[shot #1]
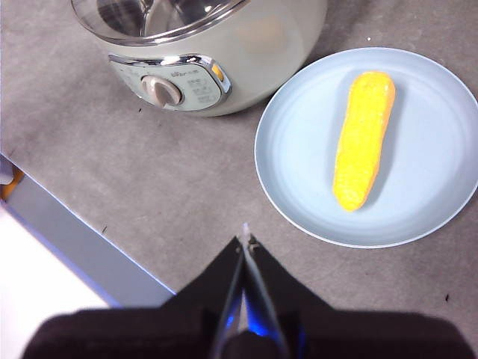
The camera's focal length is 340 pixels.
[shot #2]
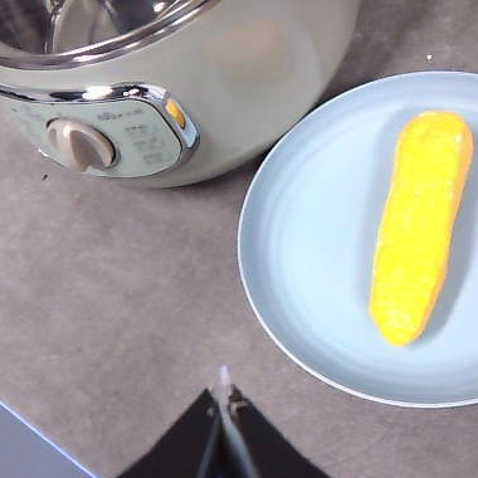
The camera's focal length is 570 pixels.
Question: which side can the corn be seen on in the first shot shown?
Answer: Right

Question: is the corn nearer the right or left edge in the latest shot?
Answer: Right

